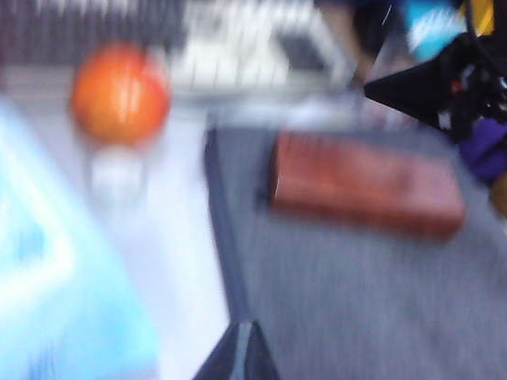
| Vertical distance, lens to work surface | 28.4 centimeters |
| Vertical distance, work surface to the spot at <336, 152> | 6.0 centimeters |
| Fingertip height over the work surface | 19.1 centimeters |
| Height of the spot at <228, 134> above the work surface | 2.6 centimeters |
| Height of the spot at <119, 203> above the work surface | 0.0 centimeters |
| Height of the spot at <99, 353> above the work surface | 3.2 centimeters |
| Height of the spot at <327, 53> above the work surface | 3.2 centimeters |
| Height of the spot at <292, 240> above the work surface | 2.6 centimeters |
